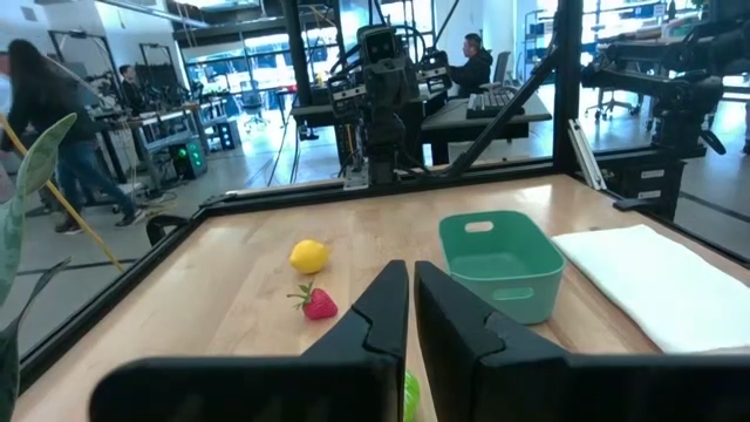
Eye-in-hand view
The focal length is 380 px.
Would a leftward swipe starting at the red strawberry @ (316, 304), as seen by the camera, head toward the teal tupperware @ (499, 264)? Return JSON. -> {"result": "no"}
If you edit the photo so the red strawberry @ (316, 304) and the teal tupperware @ (499, 264) trade places, would the red strawberry @ (316, 304) then be on the left or right of the teal tupperware @ (499, 264)? Return JSON. -> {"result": "right"}
